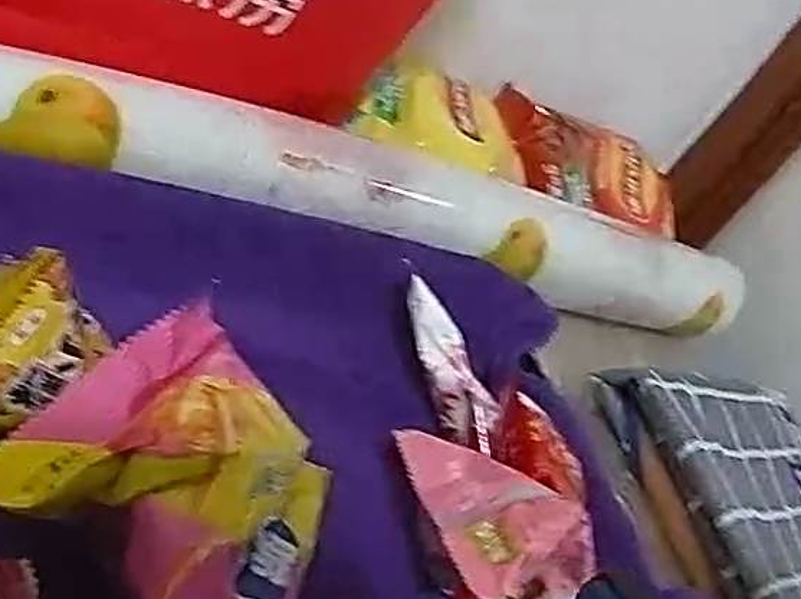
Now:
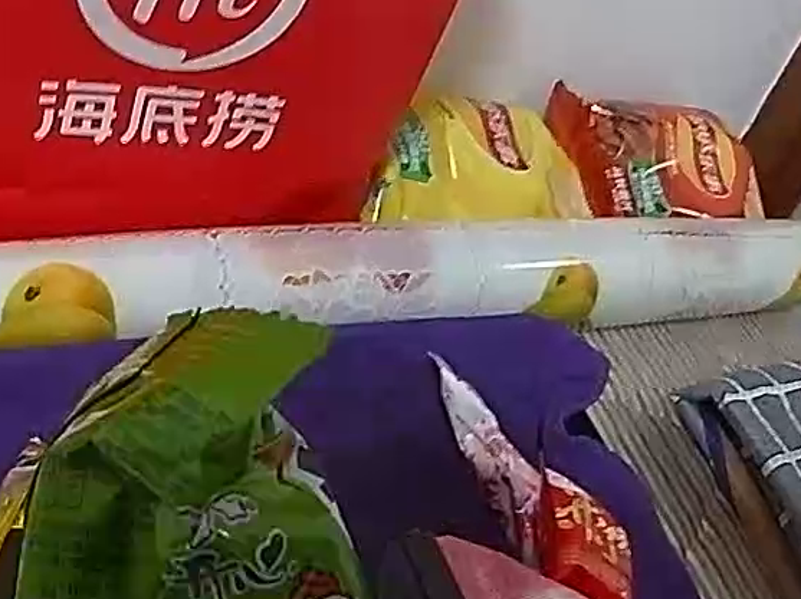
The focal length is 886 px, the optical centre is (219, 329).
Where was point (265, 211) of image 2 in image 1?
[260, 97]
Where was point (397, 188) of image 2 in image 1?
[370, 121]
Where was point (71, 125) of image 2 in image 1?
out of view
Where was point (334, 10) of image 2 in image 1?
out of view
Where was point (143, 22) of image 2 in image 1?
out of view
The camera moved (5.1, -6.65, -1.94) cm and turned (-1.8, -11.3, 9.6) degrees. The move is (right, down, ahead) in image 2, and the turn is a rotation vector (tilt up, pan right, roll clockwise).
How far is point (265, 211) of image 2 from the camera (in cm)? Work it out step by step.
In image 1: (260, 97)
Lens distortion: small
Corrected for the turn = (260, 97) rotated by (1.8, 11.3, -9.6) degrees = (396, 42)
Shift in y = 42 - 211 = -169 px
Pixels from centre = 42 - 329 = -287 px
Depth = (focal length * move down - pixels from centre * move ahead) / shift = (886 * (-6.65) - (-287) * (-1.94)) / (-169) = (-5891.9 - 556.78) / (-169) = -6448.68 / (-169) = 38.2 cm
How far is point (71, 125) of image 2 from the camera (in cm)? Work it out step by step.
In image 1: out of view, so can't triangulate
Depth ≈ 32.7 cm
